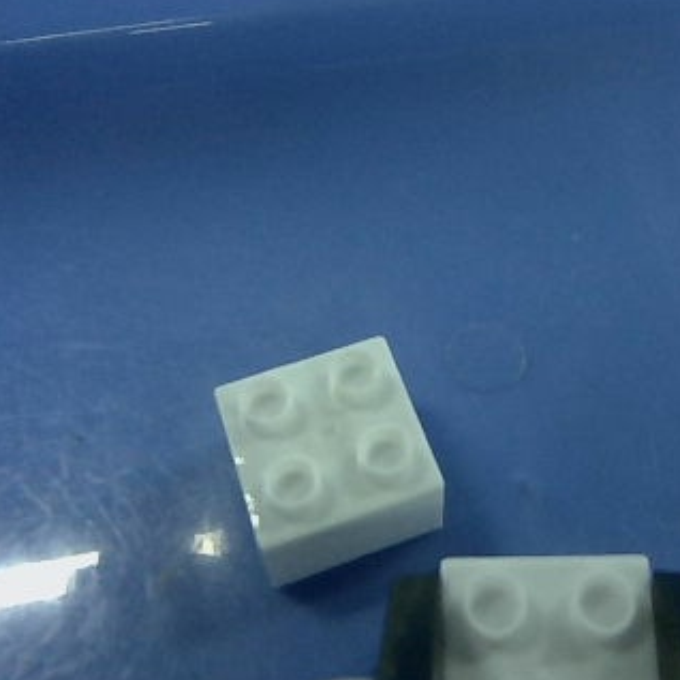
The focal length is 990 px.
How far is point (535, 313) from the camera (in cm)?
21.1
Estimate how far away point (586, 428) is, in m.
0.195
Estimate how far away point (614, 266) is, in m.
0.219
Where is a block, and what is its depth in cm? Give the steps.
Location: (343, 482)
Endpoints: (300, 362), (364, 555)
Apparent size = √((364 - 300)² + (555 - 362)²) = 203 px
Physical size ≈ 3.6 cm
Distance from the camera = focal length × physical size / apparent size = 990 × 3.6 / 203 = 17.6 cm
